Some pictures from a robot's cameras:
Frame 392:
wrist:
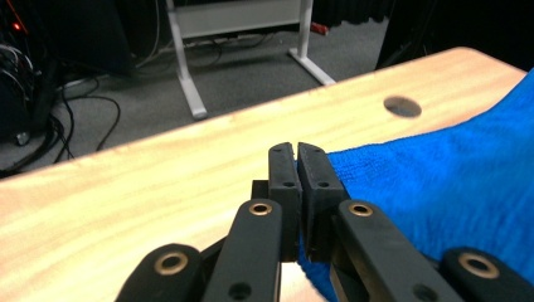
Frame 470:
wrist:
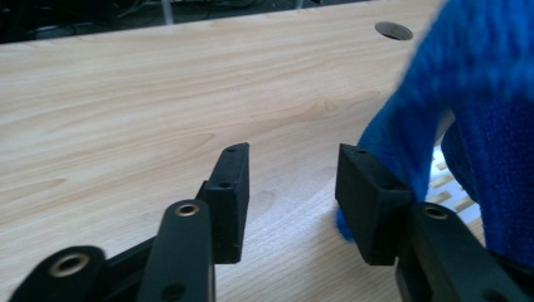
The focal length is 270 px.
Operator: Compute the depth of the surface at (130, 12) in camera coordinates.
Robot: 1.6 metres.
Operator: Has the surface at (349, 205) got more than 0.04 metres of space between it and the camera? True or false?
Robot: True.
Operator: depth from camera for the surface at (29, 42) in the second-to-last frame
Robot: 1.3 metres.
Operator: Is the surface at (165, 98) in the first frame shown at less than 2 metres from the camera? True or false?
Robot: True.
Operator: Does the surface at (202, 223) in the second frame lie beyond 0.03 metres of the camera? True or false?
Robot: True.
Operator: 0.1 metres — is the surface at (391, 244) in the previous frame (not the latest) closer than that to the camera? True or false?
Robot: True.
